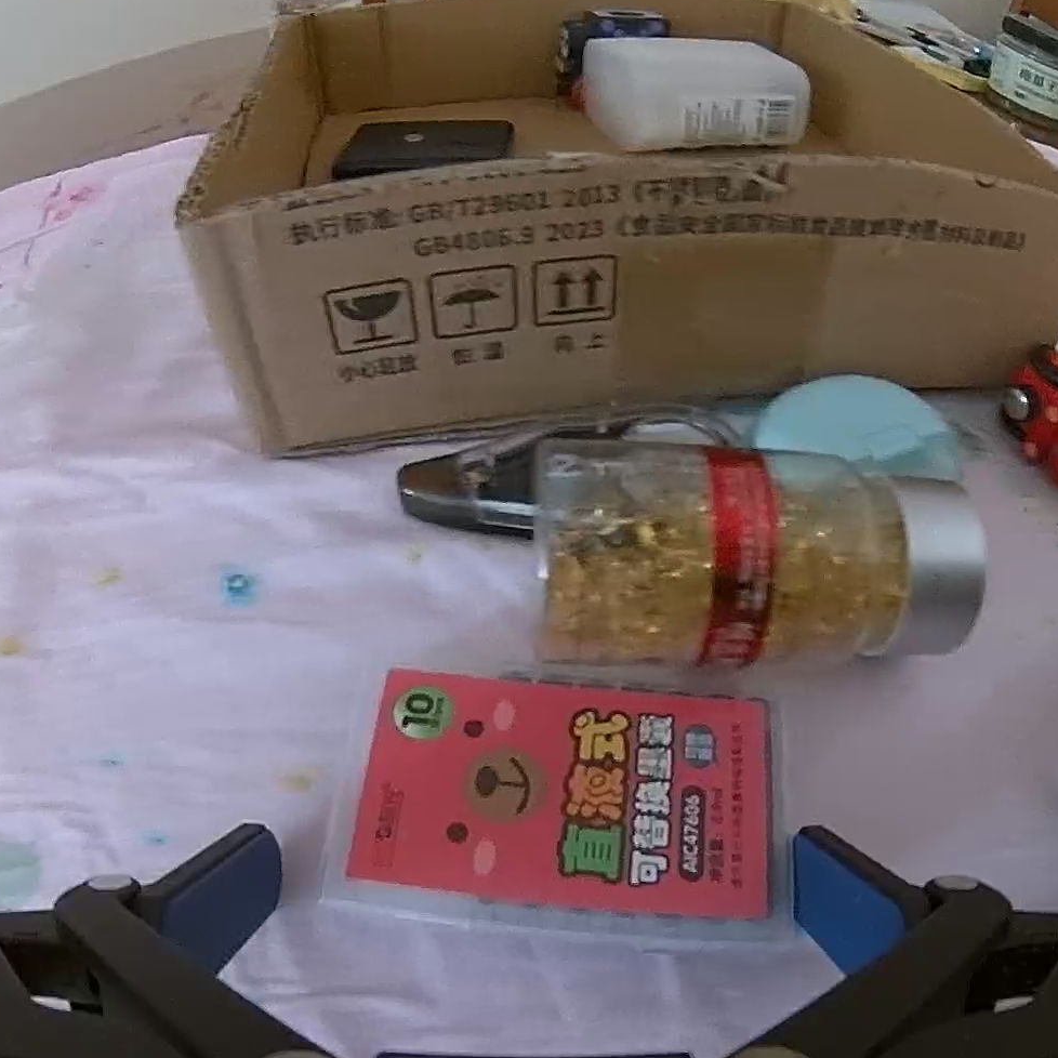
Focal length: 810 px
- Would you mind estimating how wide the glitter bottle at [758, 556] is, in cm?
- Somewhere near 3.9 cm.
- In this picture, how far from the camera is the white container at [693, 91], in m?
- It's about 0.258 m away.
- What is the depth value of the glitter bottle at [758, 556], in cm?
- The camera is 13.8 cm from the glitter bottle at [758, 556].
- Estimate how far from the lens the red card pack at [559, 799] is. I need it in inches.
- It's about 5.7 in away.
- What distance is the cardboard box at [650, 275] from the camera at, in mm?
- Roughly 172 mm from the viewpoint.
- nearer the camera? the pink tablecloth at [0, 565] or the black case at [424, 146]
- The pink tablecloth is closer to the camera.
